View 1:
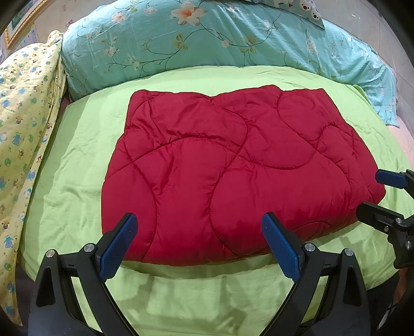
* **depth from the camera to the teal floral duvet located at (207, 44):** 43.6 cm.
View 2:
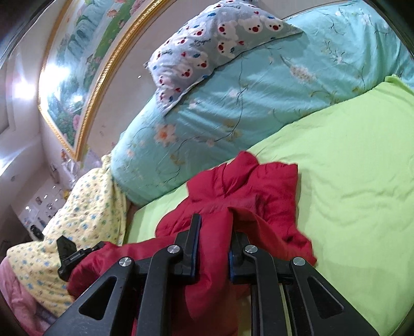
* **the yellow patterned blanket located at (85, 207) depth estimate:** 69.9 cm.
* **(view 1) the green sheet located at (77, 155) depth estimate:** 35.3 cm.
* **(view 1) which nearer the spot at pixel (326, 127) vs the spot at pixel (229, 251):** The spot at pixel (229, 251).
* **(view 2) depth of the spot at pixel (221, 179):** 48.4 cm.
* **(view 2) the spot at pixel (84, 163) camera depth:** 131.0 cm.
